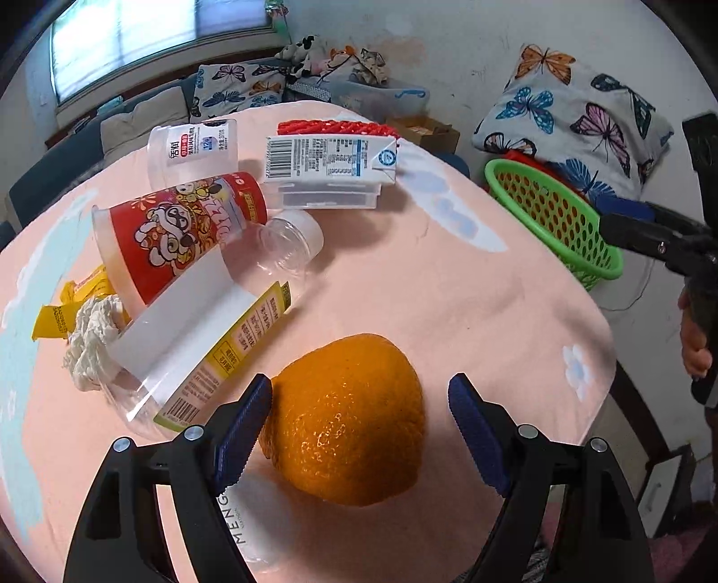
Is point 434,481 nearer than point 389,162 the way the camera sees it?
Yes

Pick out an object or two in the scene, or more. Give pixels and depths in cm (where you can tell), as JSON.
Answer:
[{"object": "crumpled tissue", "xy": [92, 345]}, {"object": "red net", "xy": [337, 128]}, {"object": "clear cup", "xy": [193, 150]}, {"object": "milk carton", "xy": [330, 162], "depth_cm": 19.4}, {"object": "pink tablecloth", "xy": [449, 278], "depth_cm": 19.9}, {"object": "red printed cup", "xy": [175, 233], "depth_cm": 13.0}]

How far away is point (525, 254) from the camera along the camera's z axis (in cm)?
22.9

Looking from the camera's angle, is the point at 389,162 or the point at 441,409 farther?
the point at 389,162

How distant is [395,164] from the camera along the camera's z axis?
20.1cm

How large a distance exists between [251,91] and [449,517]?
1.90m

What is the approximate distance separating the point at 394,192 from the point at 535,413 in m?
0.23

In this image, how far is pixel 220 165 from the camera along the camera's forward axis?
217mm

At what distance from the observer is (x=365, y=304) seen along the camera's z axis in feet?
0.59

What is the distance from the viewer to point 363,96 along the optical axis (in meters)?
0.92

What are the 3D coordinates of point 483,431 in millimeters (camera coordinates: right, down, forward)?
(41, 41, 76)

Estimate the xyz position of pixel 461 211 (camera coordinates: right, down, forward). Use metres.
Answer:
(0.105, -0.095, 0.257)

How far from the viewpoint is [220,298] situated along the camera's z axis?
171 mm

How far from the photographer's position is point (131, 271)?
0.11 m

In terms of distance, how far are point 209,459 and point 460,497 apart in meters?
0.12

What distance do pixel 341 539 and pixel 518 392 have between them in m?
0.14

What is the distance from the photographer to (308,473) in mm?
89

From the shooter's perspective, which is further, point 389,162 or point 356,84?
point 356,84
